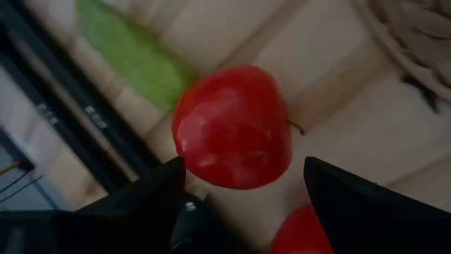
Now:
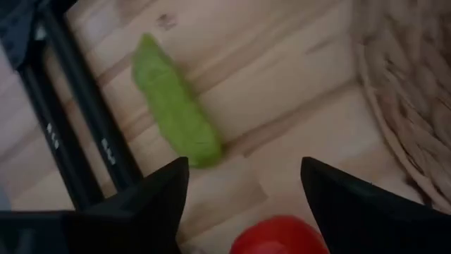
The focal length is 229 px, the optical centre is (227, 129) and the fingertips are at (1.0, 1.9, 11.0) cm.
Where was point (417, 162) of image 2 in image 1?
[414, 53]
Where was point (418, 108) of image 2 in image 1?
out of view
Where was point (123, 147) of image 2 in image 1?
[109, 108]
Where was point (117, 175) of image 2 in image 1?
[110, 137]
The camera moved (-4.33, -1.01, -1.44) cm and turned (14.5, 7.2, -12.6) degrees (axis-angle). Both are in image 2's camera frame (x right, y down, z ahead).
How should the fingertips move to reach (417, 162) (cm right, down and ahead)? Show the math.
Match in image 1: (414, 53)
Lens distortion: small
Without the rotation = (414, 53) rotated by (-14.5, -7.2, 12.6) degrees = (371, 151)
Shift in x = 371 - 417 = -46 px
Pixels from centre = 371 - 227 = 144 px
Depth = (focal length × move right - pixels from centre × move ahead) / shift = (229 × (-4.33) - 144 × (-1.44)) / (-46) = (-991.57 - (-207.36)) / (-46) = -784.21 / (-46) = 17.0 cm
Right of the camera ≈ 14.3 cm
Down from the camera ≈ 2.5 cm
From the fingertips = (right, down, depth) - fingertips = (14.3, 2.5, 17.0) - (1.0, 1.9, 11.0) = (13.3, 0.6, 6.0) cm
Between the fingers? no
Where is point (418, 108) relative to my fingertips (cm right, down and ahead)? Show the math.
Match in image 1: out of view, so can't triangulate
Depth ≈ 16.8 cm
Right of the camera ≈ 14.2 cm
Down from the camera ≈ -1.6 cm
From the fingertips = (right, down, depth) - fingertips = (14.2, -1.6, 16.8) - (1.0, 1.9, 11.0) = (13.2, -3.5, 5.8) cm
Between the fingers? no
